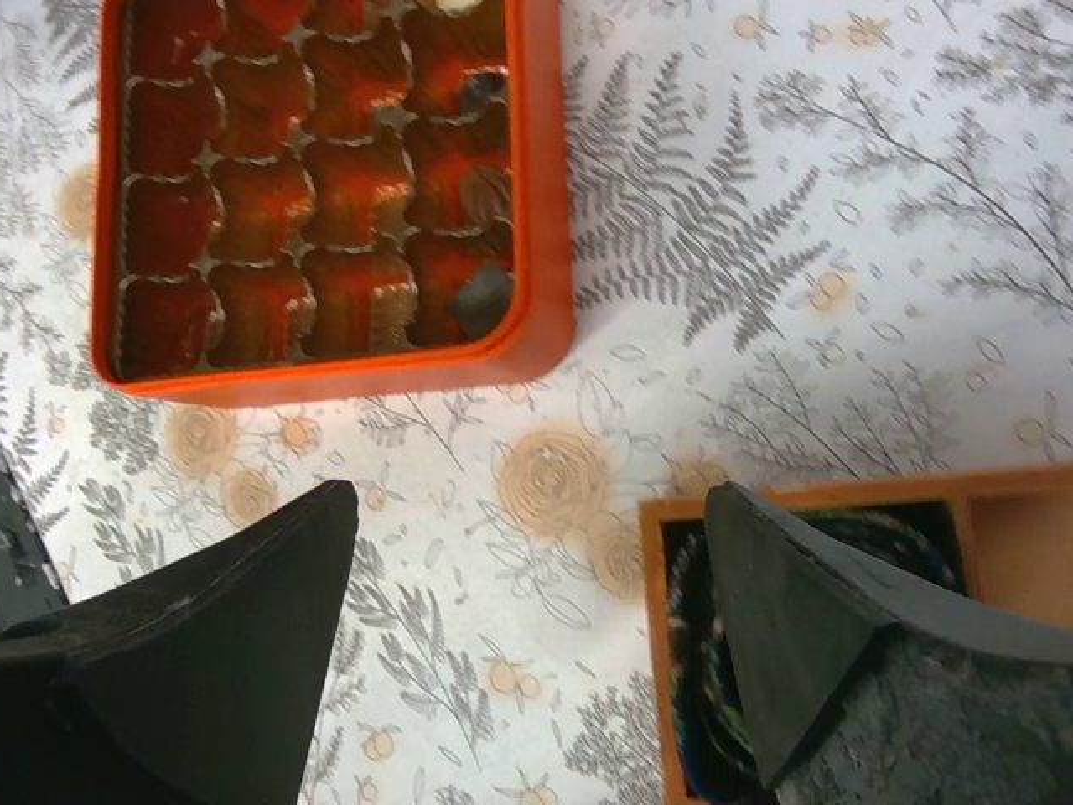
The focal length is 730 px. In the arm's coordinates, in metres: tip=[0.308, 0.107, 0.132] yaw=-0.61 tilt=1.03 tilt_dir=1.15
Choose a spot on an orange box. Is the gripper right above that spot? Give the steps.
Orange box: at (168, 46)
Going straight down, the gripper lands at: (639, 501)
Error right in the image ≈ -0.193 m
Error up in the image ≈ 0.198 m
Image right, in the arm's axes = (cos(yaw), sin(yaw)) = (cos(-0.61), sin(-0.61)) = (0.820, -0.573)
Image up, in the arm's axes = (-sin(yaw), cos(yaw)) = (0.573, 0.820)
Move = error right × image right + error up × image up = -0.193 × (0.820, -0.573) + 0.198 × (0.573, 0.820) = (-0.045, 0.273) m
Target = tip + move = (0.308, 0.107) + (-0.045, 0.273) = (0.263, 0.380) m
Distance to move = √((-0.045)² + 0.273²) = 0.277 m
Lined up (within 0.02 m)? 0.277 ≥ 0.02, so no
